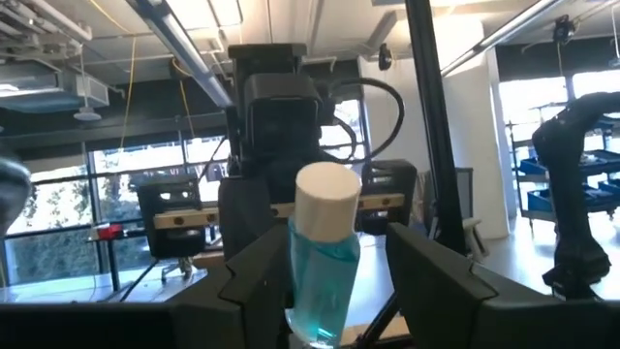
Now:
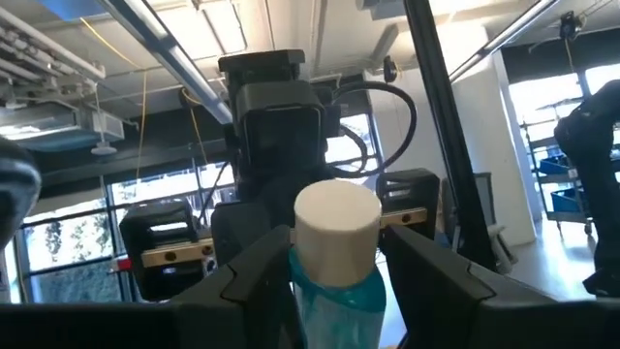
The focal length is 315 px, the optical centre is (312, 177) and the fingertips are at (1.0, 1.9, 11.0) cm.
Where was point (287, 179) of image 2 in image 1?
[284, 161]
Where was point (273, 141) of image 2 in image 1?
[274, 126]
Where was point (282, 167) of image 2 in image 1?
[280, 149]
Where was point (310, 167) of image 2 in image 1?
[305, 151]
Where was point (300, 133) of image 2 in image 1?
[299, 121]
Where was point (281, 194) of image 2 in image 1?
[278, 173]
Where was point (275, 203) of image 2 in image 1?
[273, 180]
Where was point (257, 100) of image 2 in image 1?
[263, 90]
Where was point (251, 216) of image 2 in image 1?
[253, 191]
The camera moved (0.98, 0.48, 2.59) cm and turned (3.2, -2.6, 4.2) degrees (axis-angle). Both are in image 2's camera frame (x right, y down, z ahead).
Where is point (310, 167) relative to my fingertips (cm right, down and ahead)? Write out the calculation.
Same point in image 1: (305, 151)
Lens distortion: small
With the camera's turn undone = (305, 151) rotated by (-3.2, 2.6, -4.2) degrees = (318, 169)
Parallax in x = 318 - 310 = 8 px, too small to triangulate
Estimated depth: about 19.4 cm
Right of the camera = (x - centre x) * depth / focal length = (310 - 312) * 19.4 / 315 = -0.1 cm
Down from the camera = (y - centre y) * depth / focal length = (167 - 177) * 19.4 / 315 = -0.6 cm
From the fingertips = (right, down, depth) - fingertips = (-0.1, -0.6, 19.4) - (1.0, 1.9, 11.0) = (-1.1, -2.5, 8.4) cm
Between the fingers? no
